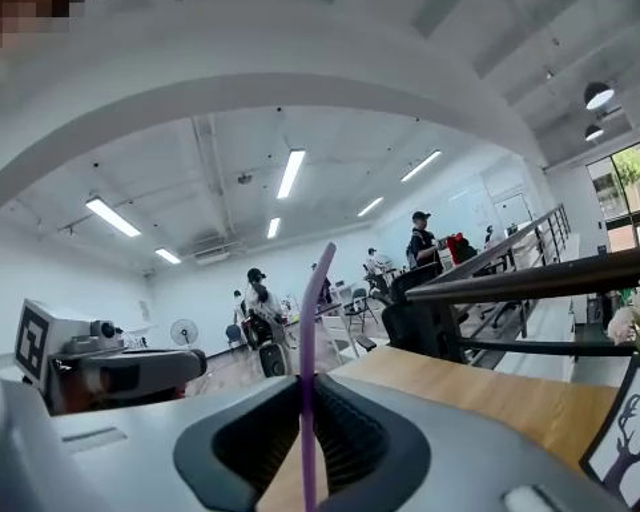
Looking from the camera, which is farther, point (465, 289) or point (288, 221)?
point (288, 221)

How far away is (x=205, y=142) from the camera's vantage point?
244.9cm

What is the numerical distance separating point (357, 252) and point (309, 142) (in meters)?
3.944

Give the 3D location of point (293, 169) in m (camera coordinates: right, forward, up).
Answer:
(-0.379, 2.832, 1.266)

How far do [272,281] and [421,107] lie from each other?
17.739ft

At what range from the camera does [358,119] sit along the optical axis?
328.8cm

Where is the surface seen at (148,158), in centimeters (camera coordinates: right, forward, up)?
(-230.5, 211.6, 139.4)

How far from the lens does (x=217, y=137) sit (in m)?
2.566

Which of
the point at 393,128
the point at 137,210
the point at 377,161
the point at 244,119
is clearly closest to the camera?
the point at 244,119

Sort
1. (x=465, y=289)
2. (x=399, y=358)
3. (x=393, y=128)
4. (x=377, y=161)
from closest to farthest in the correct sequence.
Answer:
(x=465, y=289) < (x=399, y=358) < (x=393, y=128) < (x=377, y=161)

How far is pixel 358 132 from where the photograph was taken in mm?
3650

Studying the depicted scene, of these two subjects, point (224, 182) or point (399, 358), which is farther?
point (224, 182)

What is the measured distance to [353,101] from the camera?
1136mm

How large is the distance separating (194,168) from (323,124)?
7.305 feet

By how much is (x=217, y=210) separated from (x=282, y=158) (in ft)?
6.139

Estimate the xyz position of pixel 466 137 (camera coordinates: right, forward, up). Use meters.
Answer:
(3.394, 3.832, 2.837)

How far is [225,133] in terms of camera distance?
2576 millimetres

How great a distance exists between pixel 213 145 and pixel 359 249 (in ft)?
17.195

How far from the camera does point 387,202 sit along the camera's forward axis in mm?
6453

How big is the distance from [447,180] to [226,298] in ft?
23.070

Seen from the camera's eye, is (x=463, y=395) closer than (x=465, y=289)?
Yes

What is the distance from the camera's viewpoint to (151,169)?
7.520 feet

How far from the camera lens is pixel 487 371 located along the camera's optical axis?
45.1 cm
